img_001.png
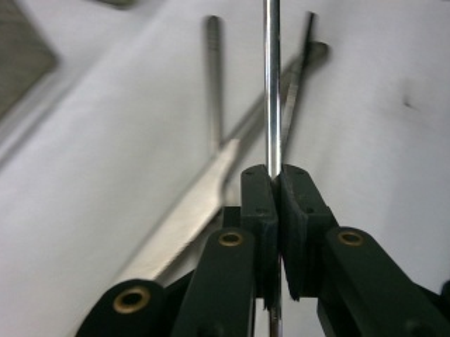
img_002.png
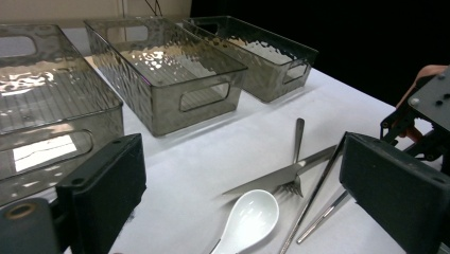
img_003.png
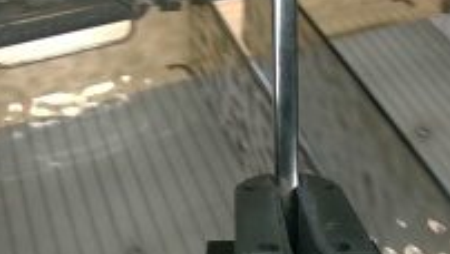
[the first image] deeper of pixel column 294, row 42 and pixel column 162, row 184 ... Pixel column 294, row 42
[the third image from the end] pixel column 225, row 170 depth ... 18.2 cm
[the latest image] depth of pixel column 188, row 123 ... 30.3 cm
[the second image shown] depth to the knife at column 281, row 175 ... 28.6 cm
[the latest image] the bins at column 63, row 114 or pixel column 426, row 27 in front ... The bins at column 63, row 114
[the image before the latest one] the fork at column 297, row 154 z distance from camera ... 32.3 cm
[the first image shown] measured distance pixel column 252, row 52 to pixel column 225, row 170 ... 9.5 cm
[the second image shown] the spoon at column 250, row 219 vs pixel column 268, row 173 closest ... The spoon at column 250, row 219
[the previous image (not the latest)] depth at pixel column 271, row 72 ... 39.0 cm
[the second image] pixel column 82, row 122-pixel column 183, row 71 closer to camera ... Pixel column 82, row 122
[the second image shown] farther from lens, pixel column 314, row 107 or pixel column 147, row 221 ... Pixel column 314, row 107
